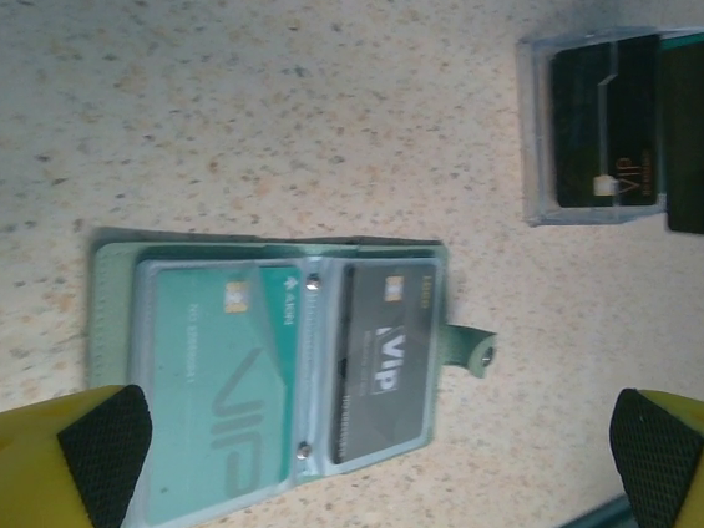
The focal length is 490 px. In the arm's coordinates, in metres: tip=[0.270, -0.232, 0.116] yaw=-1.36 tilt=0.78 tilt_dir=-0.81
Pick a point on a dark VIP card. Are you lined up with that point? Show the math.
Dark VIP card: pixel (378, 367)
Spot straight below the gripper: (204, 315)
Error right in the picture ≈ 0.075 m
Error up in the picture ≈ -0.037 m
Picture right, in the arm's axes = (cos(yaw), sin(yaw)) = (cos(-1.36), sin(-1.36)) = (0.209, -0.978)
Picture up, in the arm's axes = (-sin(yaw), cos(yaw)) = (0.978, 0.209)
Move = error right * picture right + error up * picture up = 0.075 * (0.209, -0.978) + (-0.037) * (0.978, 0.209) = (-0.021, -0.081) m
Goal = tip + move = (0.270, -0.232) + (-0.021, -0.081) = (0.249, -0.313) m
Length of the move = sqrt((-0.021)^2 + (-0.081)^2) = 0.084 m
Lined up (within 0.02 m)? 0.084 >= 0.02, so no
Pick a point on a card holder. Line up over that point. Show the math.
Card holder: pixel (114, 310)
Spot straight below the gripper: (204, 315)
Error right in the picture ≈ -0.027 m
Error up in the picture ≈ 0.004 m
Picture right, in the arm's axes = (cos(yaw), sin(yaw)) = (cos(-1.36), sin(-1.36)) = (0.209, -0.978)
Picture up, in the arm's axes = (-sin(yaw), cos(yaw)) = (0.978, 0.209)
Move = error right * picture right + error up * picture up = -0.027 * (0.209, -0.978) + 0.004 * (0.978, 0.209) = (-0.002, 0.027) m
Goal = tip + move = (0.270, -0.232) + (-0.002, 0.027) = (0.268, -0.205) m
Length of the move = sqrt((-0.002)^2 + 0.027^2) = 0.027 m
Lined up already (within 0.02 m)? 0.027 >= 0.02, so no
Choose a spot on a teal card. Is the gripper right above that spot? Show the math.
Teal card: pixel (211, 372)
Spot straight below the gripper: (204, 315)
Error right in the picture ≈ 0.001 m
Error up in the picture ≈ -0.022 m
Picture right, in the arm's axes = (cos(yaw), sin(yaw)) = (cos(-1.36), sin(-1.36)) = (0.209, -0.978)
Picture up, in the arm's axes = (-sin(yaw), cos(yaw)) = (0.978, 0.209)
Move = error right * picture right + error up * picture up = 0.001 * (0.209, -0.978) + (-0.022) * (0.978, 0.209) = (-0.021, -0.006) m
Goal = tip + move = (0.270, -0.232) + (-0.021, -0.006) = (0.249, -0.238) m
Length of the move = sqrt((-0.021)^2 + (-0.006)^2) = 0.022 m
Lined up (within 0.02 m)? 0.022 >= 0.02, so no
